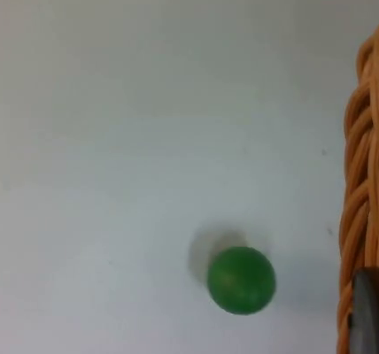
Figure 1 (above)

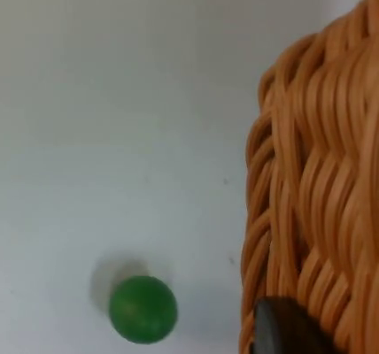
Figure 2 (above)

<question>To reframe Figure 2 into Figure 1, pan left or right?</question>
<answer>Left</answer>
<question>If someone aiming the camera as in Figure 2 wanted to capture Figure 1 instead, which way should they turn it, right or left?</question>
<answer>Left</answer>
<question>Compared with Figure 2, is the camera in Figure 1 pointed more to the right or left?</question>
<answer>Left</answer>
